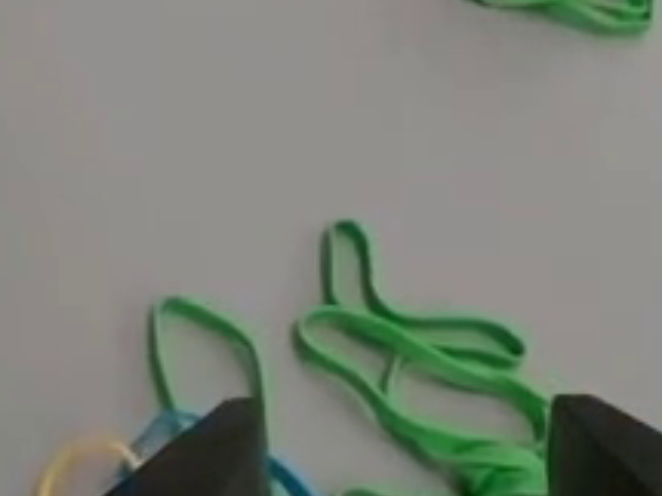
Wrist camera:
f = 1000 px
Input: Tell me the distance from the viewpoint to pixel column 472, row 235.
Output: 322 mm.
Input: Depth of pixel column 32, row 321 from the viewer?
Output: 267 mm.
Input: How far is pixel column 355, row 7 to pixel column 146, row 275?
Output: 141 mm.
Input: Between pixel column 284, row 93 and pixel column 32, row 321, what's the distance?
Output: 117 mm.
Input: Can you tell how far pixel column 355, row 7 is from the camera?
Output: 369 mm.
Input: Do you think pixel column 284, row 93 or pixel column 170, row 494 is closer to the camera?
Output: Pixel column 170, row 494.
